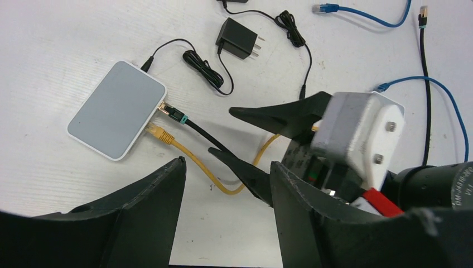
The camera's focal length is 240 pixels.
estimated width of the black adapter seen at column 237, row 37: 5.1 centimeters.
